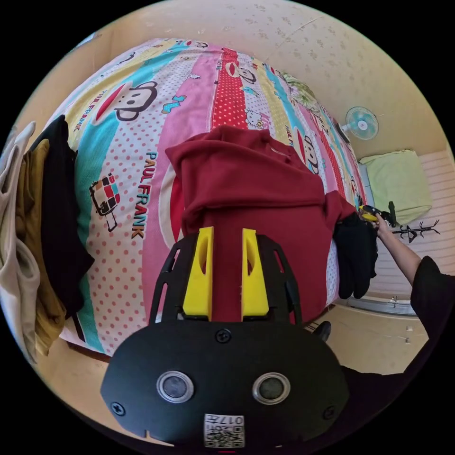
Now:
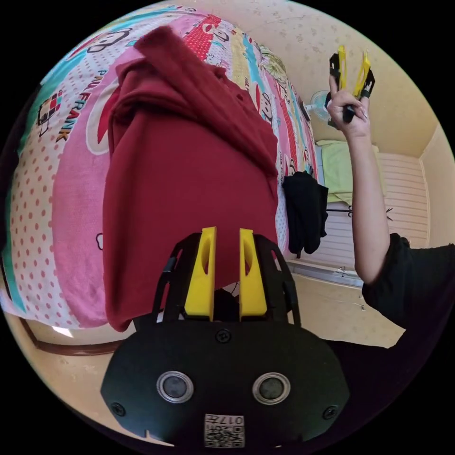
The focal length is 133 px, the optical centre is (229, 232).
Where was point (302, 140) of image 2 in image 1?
[347, 170]
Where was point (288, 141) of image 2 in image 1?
[335, 180]
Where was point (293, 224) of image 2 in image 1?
[343, 271]
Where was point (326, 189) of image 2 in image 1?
[376, 230]
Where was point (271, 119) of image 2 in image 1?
[317, 164]
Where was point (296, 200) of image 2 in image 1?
[347, 249]
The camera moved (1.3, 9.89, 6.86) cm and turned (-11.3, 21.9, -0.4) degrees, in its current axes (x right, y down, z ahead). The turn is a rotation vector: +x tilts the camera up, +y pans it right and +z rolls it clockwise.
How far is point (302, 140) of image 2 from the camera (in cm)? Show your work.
In image 1: (347, 170)
Lens distortion: too large to triangulate
Depth by eye ≈ 75.3 cm
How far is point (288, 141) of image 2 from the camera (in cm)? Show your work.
In image 1: (335, 180)
Lens distortion: too large to triangulate
Depth by eye ≈ 55.3 cm
